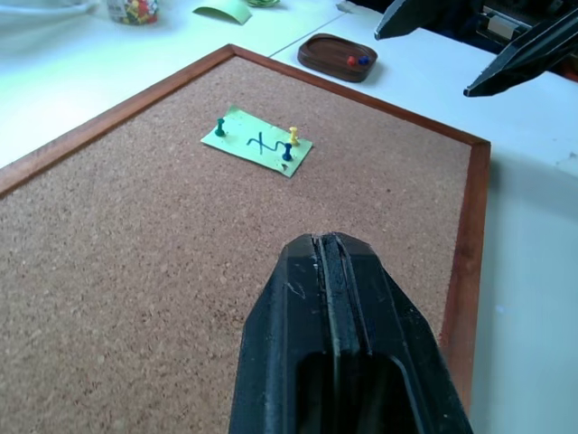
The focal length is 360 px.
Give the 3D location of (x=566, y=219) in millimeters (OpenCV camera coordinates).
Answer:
(213, 0, 268)

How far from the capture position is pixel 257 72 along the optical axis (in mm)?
366

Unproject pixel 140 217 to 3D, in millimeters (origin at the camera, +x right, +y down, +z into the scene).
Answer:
(-89, -1, 213)

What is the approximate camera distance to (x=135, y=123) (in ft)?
0.900

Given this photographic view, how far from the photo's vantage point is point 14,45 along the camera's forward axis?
1.064 ft

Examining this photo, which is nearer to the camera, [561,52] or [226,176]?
[561,52]

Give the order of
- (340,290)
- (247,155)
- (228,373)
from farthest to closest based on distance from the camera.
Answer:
(247,155), (228,373), (340,290)

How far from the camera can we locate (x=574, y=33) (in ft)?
0.561

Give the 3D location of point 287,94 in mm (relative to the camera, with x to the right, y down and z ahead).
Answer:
(-1, -121, 345)

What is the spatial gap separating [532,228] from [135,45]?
1.320ft

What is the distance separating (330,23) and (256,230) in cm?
43.8

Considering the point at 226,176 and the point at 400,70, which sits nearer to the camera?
the point at 226,176

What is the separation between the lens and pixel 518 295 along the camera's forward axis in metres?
0.210

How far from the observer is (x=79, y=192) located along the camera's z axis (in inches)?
8.56

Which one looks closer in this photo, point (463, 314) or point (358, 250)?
point (358, 250)

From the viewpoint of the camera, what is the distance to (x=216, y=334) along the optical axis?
0.171m

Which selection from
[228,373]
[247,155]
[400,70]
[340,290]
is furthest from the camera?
[400,70]

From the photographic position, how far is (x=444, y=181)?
0.947 ft

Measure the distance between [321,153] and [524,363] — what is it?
0.192 meters

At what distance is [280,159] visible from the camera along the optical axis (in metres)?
0.272

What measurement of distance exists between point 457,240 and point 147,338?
0.201 metres

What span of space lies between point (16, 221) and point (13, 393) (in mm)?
97

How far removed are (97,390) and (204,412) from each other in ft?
0.149
